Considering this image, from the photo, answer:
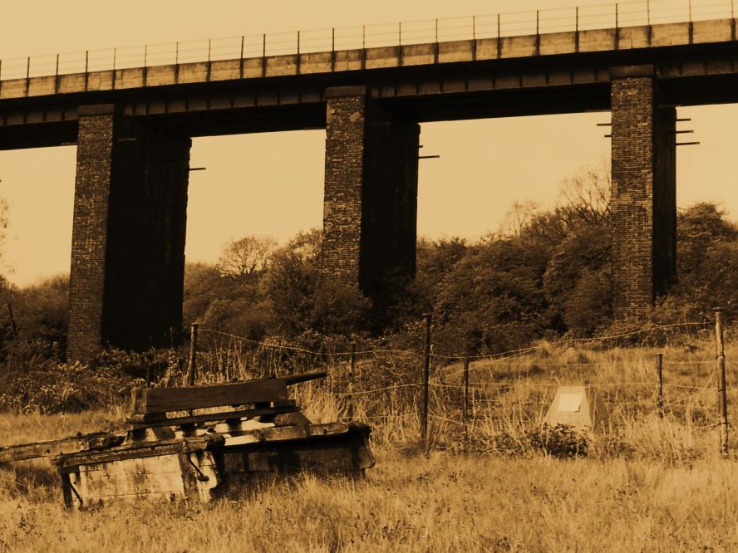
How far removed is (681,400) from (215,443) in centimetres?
878

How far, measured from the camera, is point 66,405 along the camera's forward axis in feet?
62.5

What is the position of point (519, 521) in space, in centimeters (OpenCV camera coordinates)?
(108, 176, 737)

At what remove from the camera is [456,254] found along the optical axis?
128ft

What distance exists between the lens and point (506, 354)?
957 inches

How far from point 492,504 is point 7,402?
43.6 feet

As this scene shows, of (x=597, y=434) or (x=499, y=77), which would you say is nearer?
(x=597, y=434)

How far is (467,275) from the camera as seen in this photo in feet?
99.8

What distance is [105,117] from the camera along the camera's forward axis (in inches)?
1226

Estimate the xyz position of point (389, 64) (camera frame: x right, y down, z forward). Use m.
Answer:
(0.56, -5.82, 28.12)

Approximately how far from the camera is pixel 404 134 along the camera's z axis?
104ft

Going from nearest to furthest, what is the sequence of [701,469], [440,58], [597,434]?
[701,469]
[597,434]
[440,58]

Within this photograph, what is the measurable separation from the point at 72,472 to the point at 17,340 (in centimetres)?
2507

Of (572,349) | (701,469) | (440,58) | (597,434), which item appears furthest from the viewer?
(440,58)

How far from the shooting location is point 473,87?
28458mm

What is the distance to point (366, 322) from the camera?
27.3 metres

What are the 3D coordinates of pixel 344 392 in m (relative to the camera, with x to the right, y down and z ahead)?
(-0.39, 1.85, 16.38)

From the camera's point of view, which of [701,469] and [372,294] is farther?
[372,294]

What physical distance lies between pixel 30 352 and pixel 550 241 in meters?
25.5

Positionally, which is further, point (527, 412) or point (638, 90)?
point (638, 90)

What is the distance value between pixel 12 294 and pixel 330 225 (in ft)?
56.9

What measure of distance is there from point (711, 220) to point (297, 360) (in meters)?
28.7

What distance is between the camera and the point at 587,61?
2737 centimetres
